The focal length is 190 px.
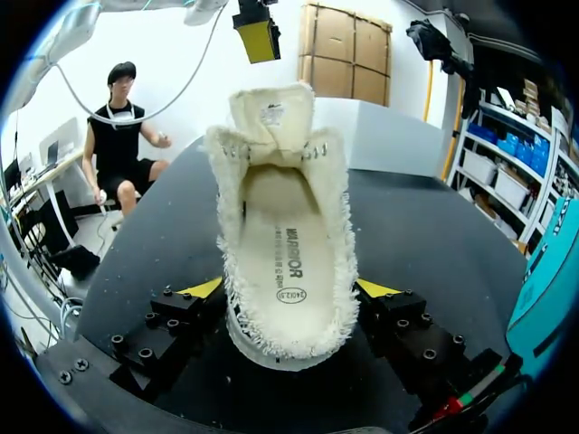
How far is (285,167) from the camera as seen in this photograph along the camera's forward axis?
184 millimetres

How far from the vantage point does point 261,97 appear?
0.15 meters

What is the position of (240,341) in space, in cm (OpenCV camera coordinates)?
(-2.4, 6.2, 7.6)

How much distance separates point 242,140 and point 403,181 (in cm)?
35.0

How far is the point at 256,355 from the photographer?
73 mm

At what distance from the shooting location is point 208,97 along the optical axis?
1202 mm

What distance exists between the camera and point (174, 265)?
0.452ft

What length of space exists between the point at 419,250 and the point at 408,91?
1.92 meters

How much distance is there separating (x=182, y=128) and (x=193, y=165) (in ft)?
4.37

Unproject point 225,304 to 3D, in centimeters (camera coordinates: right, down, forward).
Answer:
(-3.5, 4.9, 9.3)

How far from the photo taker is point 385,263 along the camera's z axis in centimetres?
15.9

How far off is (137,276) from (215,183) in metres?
0.18

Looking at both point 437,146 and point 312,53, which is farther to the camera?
point 312,53

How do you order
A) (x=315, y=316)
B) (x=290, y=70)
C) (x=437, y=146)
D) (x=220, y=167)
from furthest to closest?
1. (x=290, y=70)
2. (x=437, y=146)
3. (x=220, y=167)
4. (x=315, y=316)

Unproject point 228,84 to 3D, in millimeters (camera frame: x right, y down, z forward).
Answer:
(-476, -1005, 1179)

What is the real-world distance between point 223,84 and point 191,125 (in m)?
0.42

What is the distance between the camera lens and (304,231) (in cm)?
15.3

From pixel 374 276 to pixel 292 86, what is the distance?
179mm

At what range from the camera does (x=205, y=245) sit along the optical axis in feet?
0.53

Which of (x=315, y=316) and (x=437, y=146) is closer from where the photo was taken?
(x=315, y=316)

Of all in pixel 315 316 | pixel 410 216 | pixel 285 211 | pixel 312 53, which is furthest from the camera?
pixel 312 53

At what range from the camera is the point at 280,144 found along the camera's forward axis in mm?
165

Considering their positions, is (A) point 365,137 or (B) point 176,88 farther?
(B) point 176,88
